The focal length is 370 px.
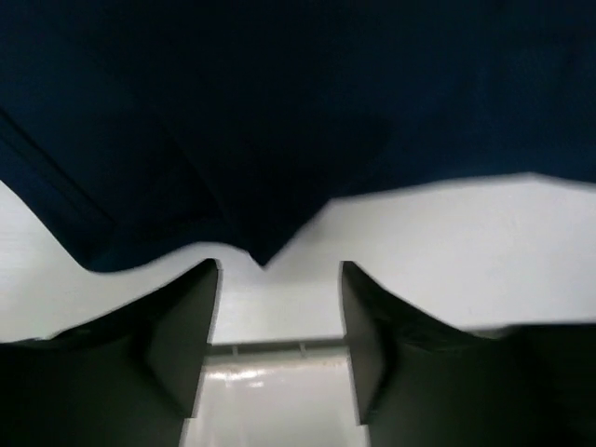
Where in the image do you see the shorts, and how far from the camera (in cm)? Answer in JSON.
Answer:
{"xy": [298, 102], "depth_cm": 12.5}

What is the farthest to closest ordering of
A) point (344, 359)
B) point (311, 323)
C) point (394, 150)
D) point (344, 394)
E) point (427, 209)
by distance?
point (344, 394) > point (344, 359) > point (311, 323) > point (427, 209) > point (394, 150)

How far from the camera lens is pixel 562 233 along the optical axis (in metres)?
0.197

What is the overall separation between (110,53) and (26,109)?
0.035 meters

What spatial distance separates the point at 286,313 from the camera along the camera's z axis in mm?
227

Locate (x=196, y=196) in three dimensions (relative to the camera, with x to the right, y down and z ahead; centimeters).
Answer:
(-3.8, -1.2, 14.7)

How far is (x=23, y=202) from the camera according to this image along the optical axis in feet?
0.461

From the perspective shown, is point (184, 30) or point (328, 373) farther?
point (328, 373)

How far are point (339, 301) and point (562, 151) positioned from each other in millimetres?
135

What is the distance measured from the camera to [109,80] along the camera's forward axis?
112 millimetres

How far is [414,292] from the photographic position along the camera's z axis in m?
0.227

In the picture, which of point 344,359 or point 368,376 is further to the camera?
point 344,359

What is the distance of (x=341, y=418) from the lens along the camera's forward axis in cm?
40.2

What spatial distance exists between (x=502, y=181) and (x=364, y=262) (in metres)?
0.076

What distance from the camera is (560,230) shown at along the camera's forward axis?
19.5 centimetres

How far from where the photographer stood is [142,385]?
0.075 m

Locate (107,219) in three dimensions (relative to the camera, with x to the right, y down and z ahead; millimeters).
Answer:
(-77, -3, 153)
